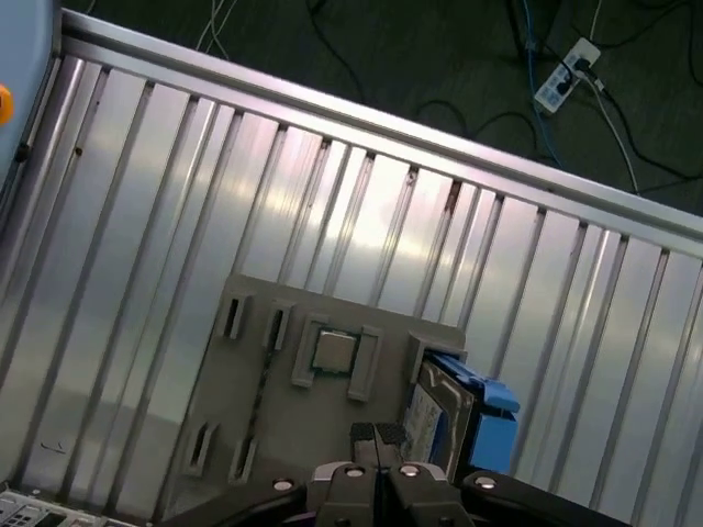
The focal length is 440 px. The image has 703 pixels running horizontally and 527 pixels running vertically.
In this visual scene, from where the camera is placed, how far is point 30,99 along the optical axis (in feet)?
1.086

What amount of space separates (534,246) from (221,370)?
29.2 centimetres

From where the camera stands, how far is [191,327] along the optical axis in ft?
1.208

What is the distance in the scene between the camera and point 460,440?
0.224m

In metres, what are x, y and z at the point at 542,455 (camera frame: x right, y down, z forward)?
(0.169, 0.164, 0.379)

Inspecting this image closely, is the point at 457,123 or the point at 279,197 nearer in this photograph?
the point at 279,197

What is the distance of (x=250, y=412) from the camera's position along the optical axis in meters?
0.357

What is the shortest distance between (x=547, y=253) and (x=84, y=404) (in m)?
0.419

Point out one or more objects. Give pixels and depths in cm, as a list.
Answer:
- holder (265, 440): 36.1 cm
- chip (332, 349): 35.5 cm
- slatted counter (166, 220): 37.0 cm
- disk (431, 410): 28.1 cm

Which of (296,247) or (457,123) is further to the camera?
(457,123)

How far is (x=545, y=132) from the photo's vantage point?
124.2 cm

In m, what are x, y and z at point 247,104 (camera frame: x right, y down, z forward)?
(-0.088, -0.142, 0.376)

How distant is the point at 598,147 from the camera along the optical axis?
125.4cm

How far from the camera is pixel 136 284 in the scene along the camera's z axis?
367 mm

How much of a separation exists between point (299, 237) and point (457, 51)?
1.096m

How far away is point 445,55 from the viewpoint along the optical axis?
4.031ft

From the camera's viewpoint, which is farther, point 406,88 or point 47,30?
point 406,88

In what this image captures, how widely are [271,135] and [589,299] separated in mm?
315
